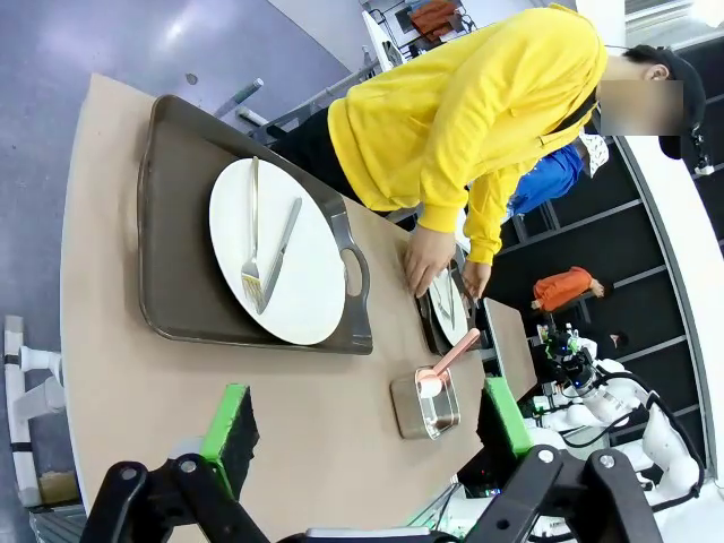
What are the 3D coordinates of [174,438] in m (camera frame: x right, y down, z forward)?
(-0.165, 0.143, 0.321)

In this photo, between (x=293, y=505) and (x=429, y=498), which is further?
(x=429, y=498)

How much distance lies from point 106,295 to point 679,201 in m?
4.591

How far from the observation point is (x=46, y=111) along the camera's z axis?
1.055 m

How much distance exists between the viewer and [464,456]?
2.873 feet

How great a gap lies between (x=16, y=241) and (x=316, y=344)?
1035 mm

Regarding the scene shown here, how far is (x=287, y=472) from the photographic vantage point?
0.421m

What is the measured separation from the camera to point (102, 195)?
0.331 m

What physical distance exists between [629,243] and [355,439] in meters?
4.188

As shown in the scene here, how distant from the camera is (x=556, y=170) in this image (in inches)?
71.73

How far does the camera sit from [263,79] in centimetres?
237.8

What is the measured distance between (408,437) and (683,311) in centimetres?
400.8

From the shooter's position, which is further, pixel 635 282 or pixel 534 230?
pixel 534 230

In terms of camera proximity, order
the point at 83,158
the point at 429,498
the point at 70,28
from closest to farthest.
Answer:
1. the point at 83,158
2. the point at 429,498
3. the point at 70,28

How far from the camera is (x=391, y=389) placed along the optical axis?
681mm

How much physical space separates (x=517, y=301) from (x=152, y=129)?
438.8 centimetres

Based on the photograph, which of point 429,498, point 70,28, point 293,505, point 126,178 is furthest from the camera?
point 70,28

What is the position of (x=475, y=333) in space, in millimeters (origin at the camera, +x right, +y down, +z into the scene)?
(203, 98, 700)

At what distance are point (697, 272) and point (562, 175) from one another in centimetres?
270.3

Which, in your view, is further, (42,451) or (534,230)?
(534,230)

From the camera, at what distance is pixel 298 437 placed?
0.457m

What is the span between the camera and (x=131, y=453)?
280 mm

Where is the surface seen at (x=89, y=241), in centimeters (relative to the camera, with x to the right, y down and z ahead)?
(-24.0, -3.2, 30.9)
